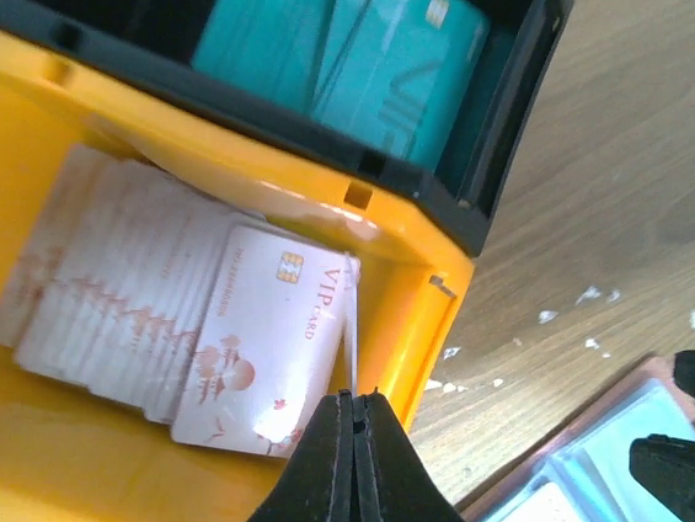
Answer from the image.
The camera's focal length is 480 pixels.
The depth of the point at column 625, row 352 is 23.0cm.
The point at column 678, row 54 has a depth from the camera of 23.6cm.
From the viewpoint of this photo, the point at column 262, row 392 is 19.2cm away.
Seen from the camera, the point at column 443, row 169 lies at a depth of 19.8cm.
